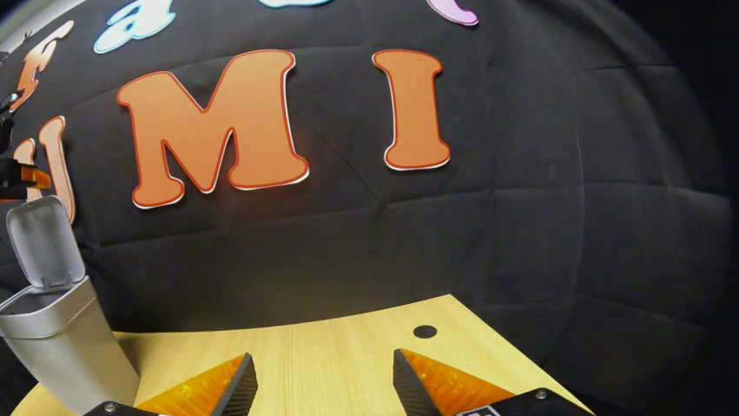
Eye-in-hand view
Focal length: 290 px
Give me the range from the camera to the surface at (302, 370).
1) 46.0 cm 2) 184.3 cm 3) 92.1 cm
1
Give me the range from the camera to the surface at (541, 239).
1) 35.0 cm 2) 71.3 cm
2
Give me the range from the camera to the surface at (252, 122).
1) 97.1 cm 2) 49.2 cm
2
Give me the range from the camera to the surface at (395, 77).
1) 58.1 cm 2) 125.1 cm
1
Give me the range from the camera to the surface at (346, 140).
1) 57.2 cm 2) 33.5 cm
1
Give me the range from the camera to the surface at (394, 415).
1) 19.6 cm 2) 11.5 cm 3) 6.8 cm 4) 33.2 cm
4
